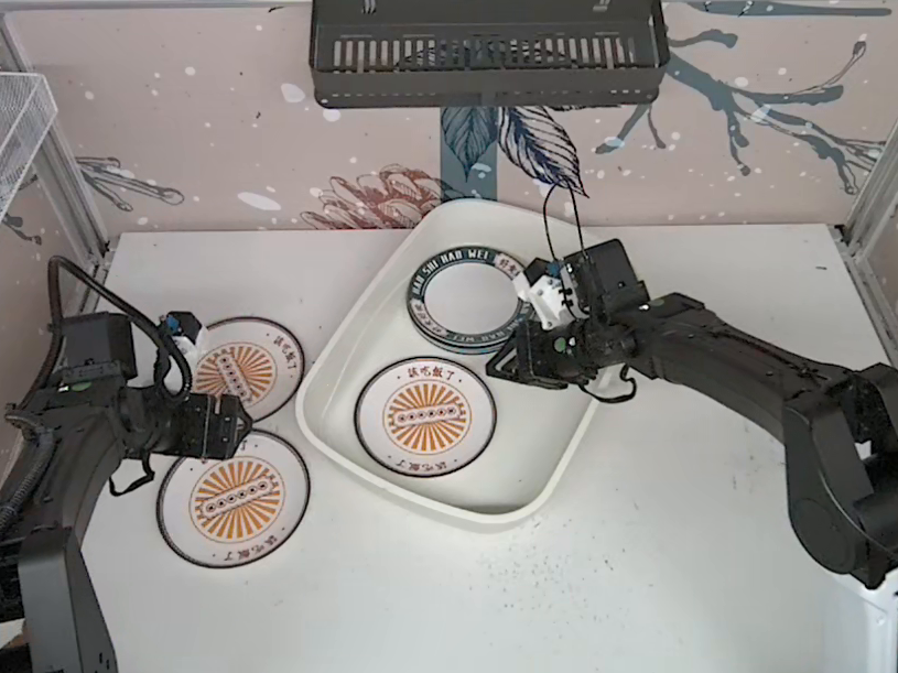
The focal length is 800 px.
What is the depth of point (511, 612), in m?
0.868
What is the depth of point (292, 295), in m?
1.164
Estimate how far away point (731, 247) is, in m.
1.229
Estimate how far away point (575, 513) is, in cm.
94.8
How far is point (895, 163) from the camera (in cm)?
114.4
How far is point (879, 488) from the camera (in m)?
0.560
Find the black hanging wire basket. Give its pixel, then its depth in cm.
(417, 54), 106.9 cm
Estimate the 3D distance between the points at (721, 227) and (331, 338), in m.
0.651
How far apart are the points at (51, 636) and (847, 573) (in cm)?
52.0
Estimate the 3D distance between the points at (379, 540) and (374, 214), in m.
0.529
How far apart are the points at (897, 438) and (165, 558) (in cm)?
74.4
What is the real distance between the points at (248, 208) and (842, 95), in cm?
86.7
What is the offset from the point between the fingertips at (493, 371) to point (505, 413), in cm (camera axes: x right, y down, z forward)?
1.9, 5.8, 5.3
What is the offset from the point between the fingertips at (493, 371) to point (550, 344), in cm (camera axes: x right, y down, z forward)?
5.6, -3.8, -9.3
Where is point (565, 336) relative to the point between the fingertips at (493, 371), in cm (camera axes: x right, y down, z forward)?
7.1, -4.6, -10.4
